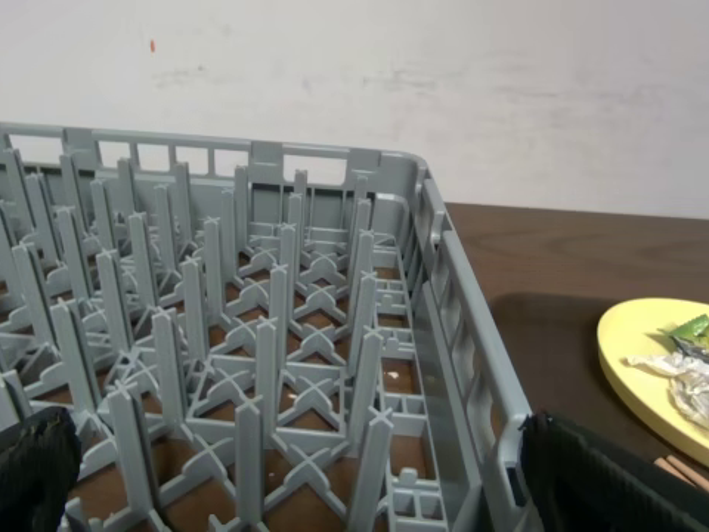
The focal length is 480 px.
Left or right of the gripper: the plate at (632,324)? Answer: Right.
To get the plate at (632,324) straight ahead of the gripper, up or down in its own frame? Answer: Down.
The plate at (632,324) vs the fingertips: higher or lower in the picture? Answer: Higher.
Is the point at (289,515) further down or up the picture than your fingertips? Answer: Down.
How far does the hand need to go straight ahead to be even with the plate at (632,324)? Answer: 10.0 inches.
